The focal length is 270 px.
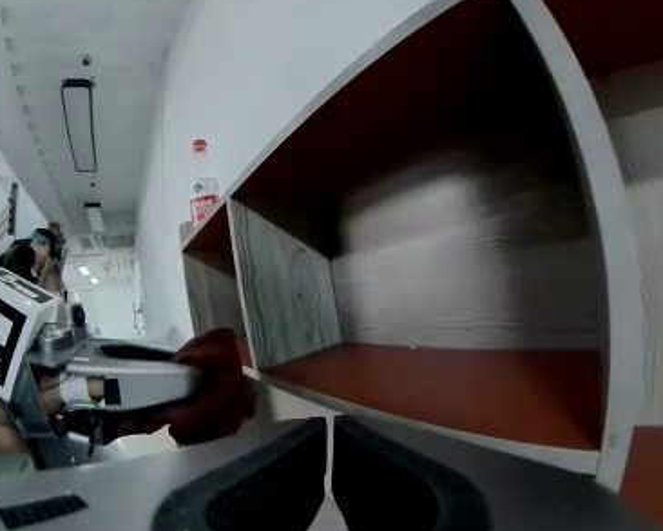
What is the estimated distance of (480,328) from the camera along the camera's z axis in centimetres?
23.2

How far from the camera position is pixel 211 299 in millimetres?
560

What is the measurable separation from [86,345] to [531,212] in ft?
1.246

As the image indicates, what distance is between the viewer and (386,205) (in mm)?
306

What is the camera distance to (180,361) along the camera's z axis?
0.190 metres

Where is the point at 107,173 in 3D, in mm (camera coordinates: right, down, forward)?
(-2374, -1031, 2380)

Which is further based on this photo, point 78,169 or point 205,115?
point 78,169

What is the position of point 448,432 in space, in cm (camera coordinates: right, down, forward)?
(6.2, 8.6, 12.2)

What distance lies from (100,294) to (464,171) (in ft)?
15.954

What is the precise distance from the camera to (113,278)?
11.640 ft

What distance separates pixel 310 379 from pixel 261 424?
458 millimetres

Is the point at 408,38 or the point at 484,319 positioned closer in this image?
the point at 408,38

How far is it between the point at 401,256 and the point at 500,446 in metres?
0.217

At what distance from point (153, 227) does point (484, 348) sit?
2033 mm

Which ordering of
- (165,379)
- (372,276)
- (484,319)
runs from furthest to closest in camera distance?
(372,276) → (484,319) → (165,379)

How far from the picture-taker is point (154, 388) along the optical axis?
162 millimetres

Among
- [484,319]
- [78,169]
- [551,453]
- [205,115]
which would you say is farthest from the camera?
[78,169]

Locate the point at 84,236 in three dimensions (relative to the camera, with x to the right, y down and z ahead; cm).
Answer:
(-346.3, -47.0, 305.9)

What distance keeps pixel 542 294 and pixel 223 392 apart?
268 millimetres

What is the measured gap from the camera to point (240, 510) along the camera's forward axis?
2.22 inches

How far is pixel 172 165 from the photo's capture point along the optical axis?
42.75 inches

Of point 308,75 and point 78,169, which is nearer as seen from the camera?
point 308,75

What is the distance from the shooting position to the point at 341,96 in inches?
6.60
